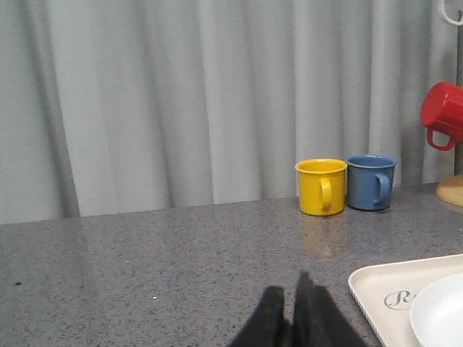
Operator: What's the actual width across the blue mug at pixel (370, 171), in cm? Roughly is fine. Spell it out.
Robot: seven centimetres
